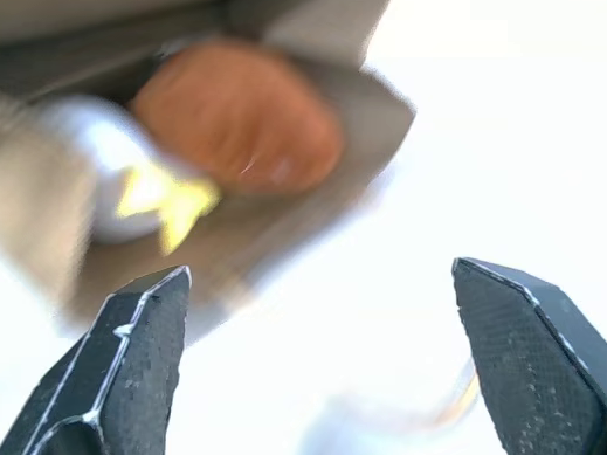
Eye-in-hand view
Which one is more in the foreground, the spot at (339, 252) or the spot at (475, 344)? the spot at (475, 344)
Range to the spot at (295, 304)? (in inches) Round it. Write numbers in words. seven inches
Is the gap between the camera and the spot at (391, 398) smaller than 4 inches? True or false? false
